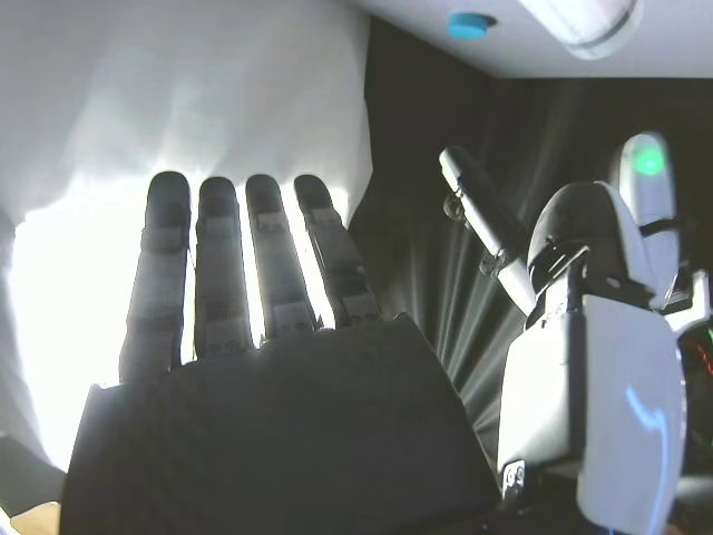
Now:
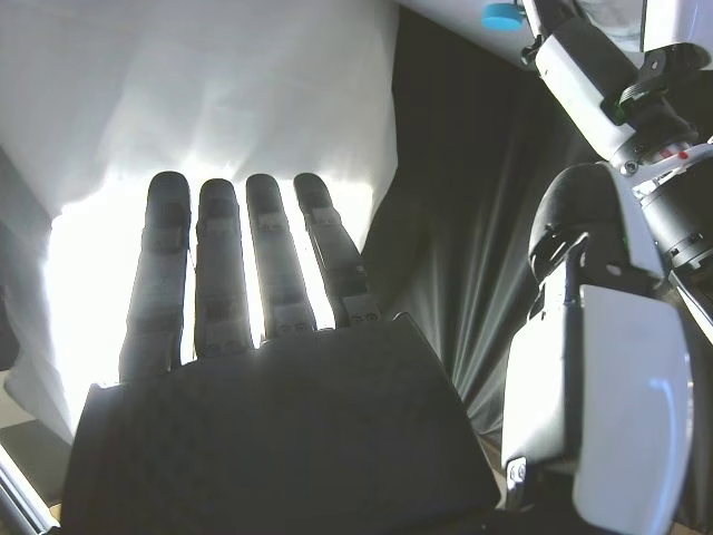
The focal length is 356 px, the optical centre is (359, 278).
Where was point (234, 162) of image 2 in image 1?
[205, 167]
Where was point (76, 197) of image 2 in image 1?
[40, 204]
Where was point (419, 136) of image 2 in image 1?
[394, 141]
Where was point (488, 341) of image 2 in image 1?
[467, 341]
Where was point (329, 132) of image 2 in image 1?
[302, 137]
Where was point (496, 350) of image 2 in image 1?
[475, 351]
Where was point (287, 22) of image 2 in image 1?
[256, 29]
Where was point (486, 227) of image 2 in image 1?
[462, 230]
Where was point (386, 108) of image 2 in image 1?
[359, 114]
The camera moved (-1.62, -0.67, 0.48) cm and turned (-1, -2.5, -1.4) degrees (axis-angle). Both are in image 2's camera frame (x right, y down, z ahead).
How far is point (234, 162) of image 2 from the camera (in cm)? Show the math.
Same point in image 1: (205, 167)
Lens distortion: small
Without the rotation = (205, 167) rotated by (1, 2.5, 1.4) degrees = (225, 159)
Shift in x = 225 - 234 = -9 px, too small to triangulate
Depth by eye ≈ 54.7 cm
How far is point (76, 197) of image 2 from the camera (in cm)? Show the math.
Same point in image 1: (40, 204)
Lens distortion: too large to triangulate
Depth by eye ≈ 40.7 cm
